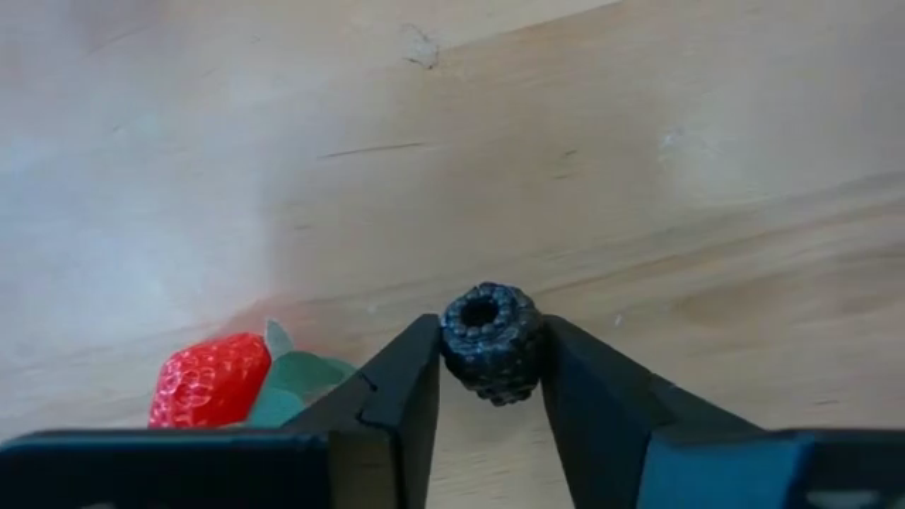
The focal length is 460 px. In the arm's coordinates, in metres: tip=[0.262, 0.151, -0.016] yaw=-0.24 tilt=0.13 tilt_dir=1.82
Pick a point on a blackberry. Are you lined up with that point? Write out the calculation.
Blackberry: pixel (491, 344)
Where the gripper would land: (498, 338)
Offset right in the picture ~ -0.002 m
Offset up in the picture ~ 0.005 m
Picture right, in the arm's axes = (cos(yaw), sin(yaw)) = (cos(-0.24), sin(-0.24)) = (0.971, -0.238)
Picture up, in the arm's axes = (-sin(yaw), cos(yaw)) = (0.238, 0.971)
Move = offset right * picture right + offset up * picture up = -0.002 * (0.971, -0.238) + 0.005 * (0.238, 0.971) = (-0.001, 0.005) m
Goal = tip + move = (0.262, 0.151) + (-0.001, 0.005) = (0.261, 0.156) m
Distance to move = sqrt((-0.001)**2 + 0.005**2) = 0.005 m
Lined up (within 0.02 m)? 0.005 < 0.02, so yes
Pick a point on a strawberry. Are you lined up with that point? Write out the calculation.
Strawberry: pixel (209, 381)
Where the gripper would land: (498, 338)
Offset right in the picture ~ -0.062 m
Offset up in the picture ~ -0.004 m
Picture right, in the arm's axes = (cos(yaw), sin(yaw)) = (cos(-0.24), sin(-0.24)) = (0.971, -0.238)
Picture up, in the arm's axes = (-sin(yaw), cos(yaw)) = (0.238, 0.971)
Move = offset right * picture right + offset up * picture up = -0.062 * (0.971, -0.238) + (-0.004) * (0.238, 0.971) = (-0.061, 0.011) m
Goal = tip + move = (0.262, 0.151) + (-0.061, 0.011) = (0.201, 0.162) m
Distance to move = sqrt((-0.061)**2 + 0.011**2) = 0.062 m
Lined up (within 0.02 m)? 0.062 >= 0.02, so no
